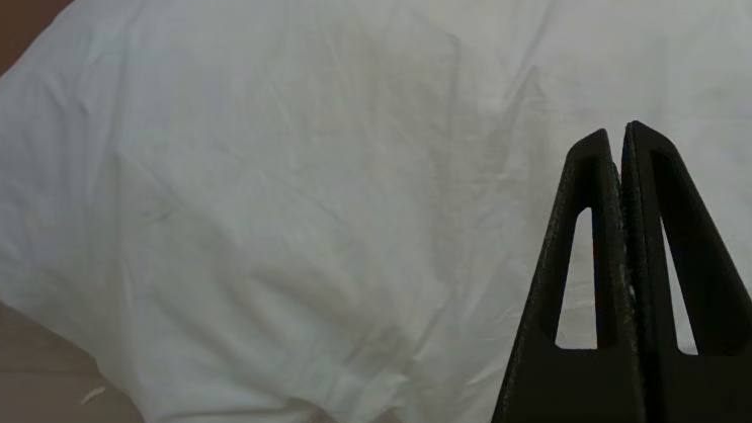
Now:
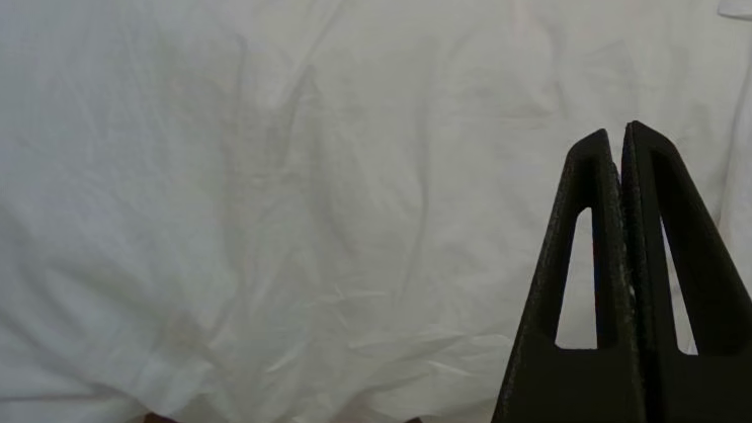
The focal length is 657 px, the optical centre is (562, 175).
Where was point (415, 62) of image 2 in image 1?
[643, 63]
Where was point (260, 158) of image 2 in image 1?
[478, 163]
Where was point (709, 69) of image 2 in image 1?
out of view
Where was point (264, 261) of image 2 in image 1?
[477, 270]
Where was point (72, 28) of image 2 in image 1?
[267, 30]
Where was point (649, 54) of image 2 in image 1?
out of view
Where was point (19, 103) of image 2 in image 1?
[215, 108]
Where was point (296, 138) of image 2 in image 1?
[518, 142]
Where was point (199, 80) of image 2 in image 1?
[412, 83]
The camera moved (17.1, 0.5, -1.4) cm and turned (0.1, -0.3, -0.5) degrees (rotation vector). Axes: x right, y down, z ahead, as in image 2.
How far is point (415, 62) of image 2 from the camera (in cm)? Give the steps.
Same point in image 1: (643, 63)
Lens distortion: small
Without the rotation = (643, 63) rotated by (-0.1, 0.3, 0.5) degrees = (647, 65)
Shift in x = 647 - 415 = 232 px
Pixels from centre = 647 - 562 = 85 px
Depth = (focal length * move right - pixels from centre * move ahead) / shift = (657 * 17.1 - 85 * (-1.4)) / 232 = (11234.7 - (-119)) / 232 = 11353.7 / 232 = 48.9 cm
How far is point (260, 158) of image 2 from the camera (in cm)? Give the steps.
Same point in image 1: (478, 163)
Lens distortion: small
Without the rotation = (478, 163) rotated by (-0.1, 0.3, 0.5) degrees = (482, 163)
Shift in x = 482 - 260 = 222 px
Pixels from centre = 482 - 562 = -80 px
Depth = (focal length * move right - pixels from centre * move ahead) / shift = (657 * 17.1 - (-80) * (-1.4)) / 222 = (11234.7 - 112) / 222 = 11122.7 / 222 = 50.1 cm
